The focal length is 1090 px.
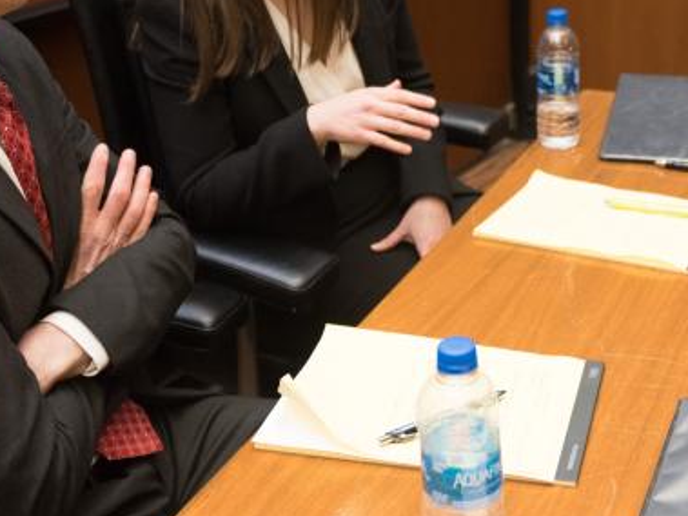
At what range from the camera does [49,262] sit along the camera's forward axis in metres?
1.18

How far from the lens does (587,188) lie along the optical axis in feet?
4.96

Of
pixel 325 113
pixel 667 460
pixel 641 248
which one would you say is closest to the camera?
pixel 667 460

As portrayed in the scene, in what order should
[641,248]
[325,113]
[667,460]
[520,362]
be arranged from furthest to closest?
1. [325,113]
2. [641,248]
3. [520,362]
4. [667,460]

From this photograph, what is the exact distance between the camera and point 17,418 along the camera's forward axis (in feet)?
3.31

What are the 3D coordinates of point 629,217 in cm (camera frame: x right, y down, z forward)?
(37, -5, 141)

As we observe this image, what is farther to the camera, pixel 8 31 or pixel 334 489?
pixel 8 31

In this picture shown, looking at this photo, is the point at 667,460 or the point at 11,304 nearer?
the point at 667,460

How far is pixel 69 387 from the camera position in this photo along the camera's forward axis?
1.12 metres

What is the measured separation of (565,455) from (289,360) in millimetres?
817

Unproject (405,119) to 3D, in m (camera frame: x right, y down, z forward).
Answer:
(0.09, -0.20, 1.53)

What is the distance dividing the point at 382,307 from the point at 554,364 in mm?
226

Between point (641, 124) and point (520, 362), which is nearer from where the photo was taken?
point (520, 362)

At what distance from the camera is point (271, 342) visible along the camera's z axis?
175cm

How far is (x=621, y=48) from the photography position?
3359mm

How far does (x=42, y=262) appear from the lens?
3.83ft

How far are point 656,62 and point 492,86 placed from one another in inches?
21.1

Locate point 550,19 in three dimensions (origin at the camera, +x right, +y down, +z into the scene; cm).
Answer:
(32, -37, 168)

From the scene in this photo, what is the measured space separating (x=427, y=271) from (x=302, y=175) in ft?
1.16

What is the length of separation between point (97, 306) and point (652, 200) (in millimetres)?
745

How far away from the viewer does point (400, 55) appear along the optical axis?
1981 mm

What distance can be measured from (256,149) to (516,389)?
0.71 meters

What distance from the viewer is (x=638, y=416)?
101 cm
